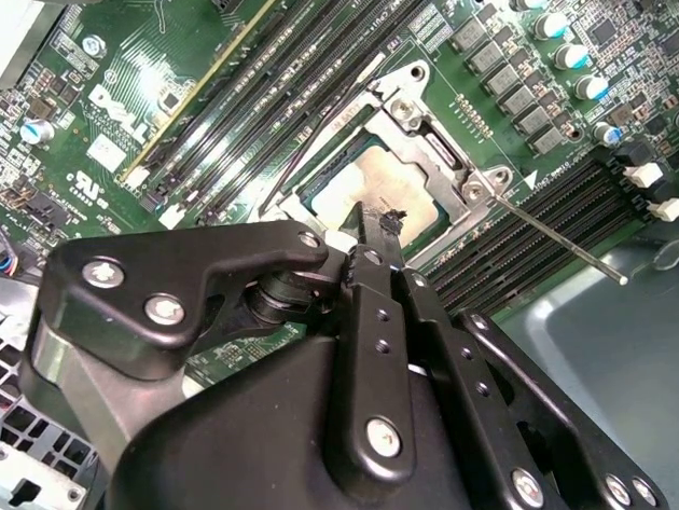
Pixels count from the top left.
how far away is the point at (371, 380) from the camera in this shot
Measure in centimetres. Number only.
7.5
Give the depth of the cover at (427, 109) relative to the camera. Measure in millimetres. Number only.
165
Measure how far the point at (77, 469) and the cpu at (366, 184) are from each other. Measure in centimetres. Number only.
21.1
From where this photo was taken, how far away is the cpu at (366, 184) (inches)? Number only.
6.9
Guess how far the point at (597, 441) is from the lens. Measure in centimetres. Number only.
9.0
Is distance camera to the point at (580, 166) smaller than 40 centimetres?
Yes
